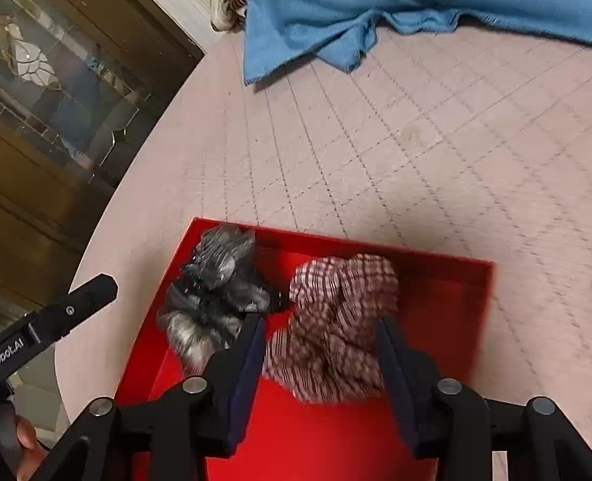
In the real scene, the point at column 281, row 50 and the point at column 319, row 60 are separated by seven centimetres, point to point.
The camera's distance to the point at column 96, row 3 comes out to sixty-five centimetres.
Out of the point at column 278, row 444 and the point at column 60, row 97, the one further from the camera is the point at column 60, row 97.
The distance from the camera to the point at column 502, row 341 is fourteen centimetres.
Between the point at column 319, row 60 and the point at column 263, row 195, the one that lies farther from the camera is the point at column 319, row 60.
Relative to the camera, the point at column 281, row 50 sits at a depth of thirty-nine centimetres.
